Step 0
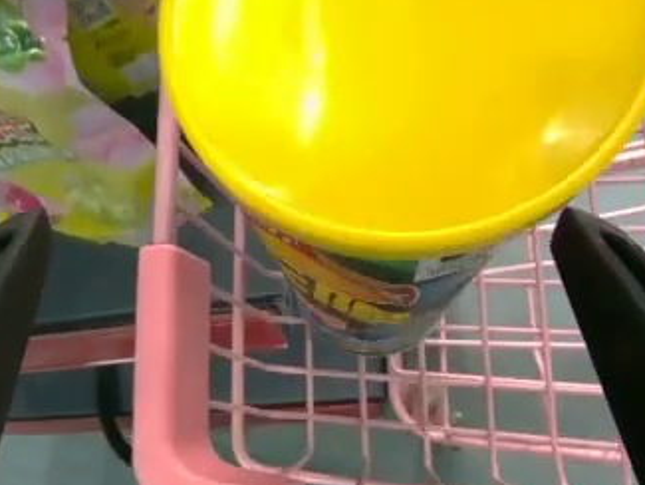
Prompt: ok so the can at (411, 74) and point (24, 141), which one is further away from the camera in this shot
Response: point (24, 141)

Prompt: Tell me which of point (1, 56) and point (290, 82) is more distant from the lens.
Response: point (1, 56)

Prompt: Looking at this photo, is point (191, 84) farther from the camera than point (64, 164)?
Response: no

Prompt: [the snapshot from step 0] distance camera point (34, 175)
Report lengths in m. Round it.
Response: 0.37

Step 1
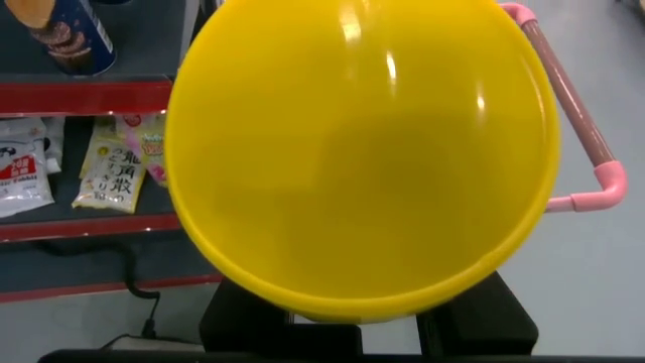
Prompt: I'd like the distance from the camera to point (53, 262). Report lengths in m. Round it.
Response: 1.05

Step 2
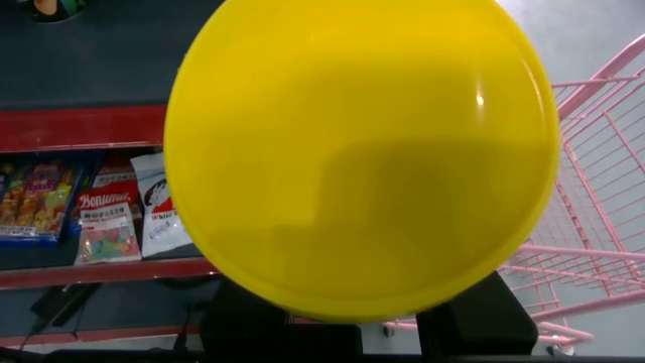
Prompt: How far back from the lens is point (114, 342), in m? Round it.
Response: 1.03

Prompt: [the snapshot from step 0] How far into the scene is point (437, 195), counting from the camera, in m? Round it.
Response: 0.09

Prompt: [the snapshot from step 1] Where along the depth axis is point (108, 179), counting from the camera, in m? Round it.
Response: 0.75

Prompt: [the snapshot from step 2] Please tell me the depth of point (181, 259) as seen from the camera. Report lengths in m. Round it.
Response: 0.67

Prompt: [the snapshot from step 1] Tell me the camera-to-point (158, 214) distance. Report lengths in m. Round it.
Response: 0.76

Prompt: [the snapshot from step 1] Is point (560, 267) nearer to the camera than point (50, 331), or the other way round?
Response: point (50, 331)

